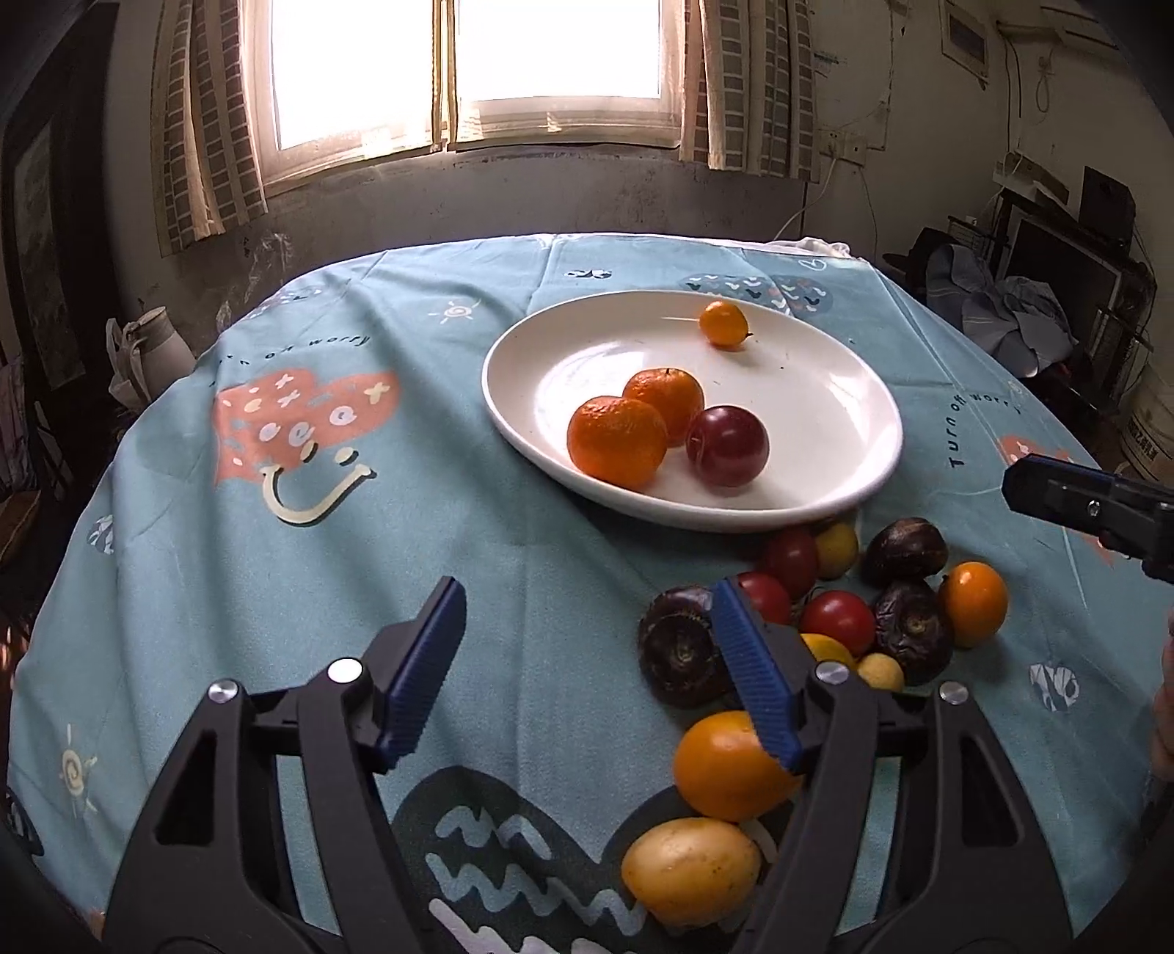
Which is nearest the camera out of the blue patterned tablecloth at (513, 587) and the small kumquat? The blue patterned tablecloth sits closer.
ok so the red plum and the white plate, which one is further away from the camera in this shot The white plate is more distant.
Set the gripper width for the red plum: how wide is it? Roughly is fine. About 4 centimeters, judging by the image.
